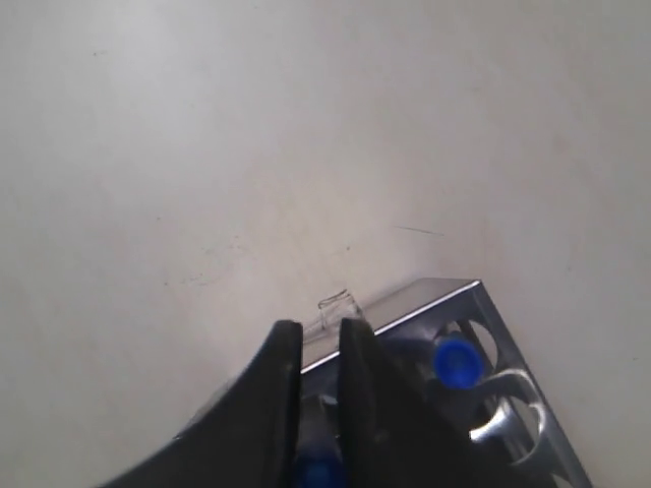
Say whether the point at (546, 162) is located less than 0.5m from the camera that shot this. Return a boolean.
true
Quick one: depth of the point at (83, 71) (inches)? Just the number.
10.5
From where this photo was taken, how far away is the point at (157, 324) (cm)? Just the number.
24.7
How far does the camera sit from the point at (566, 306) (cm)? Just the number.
25.2
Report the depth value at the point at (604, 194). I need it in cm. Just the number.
26.0
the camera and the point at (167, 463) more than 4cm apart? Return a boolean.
true
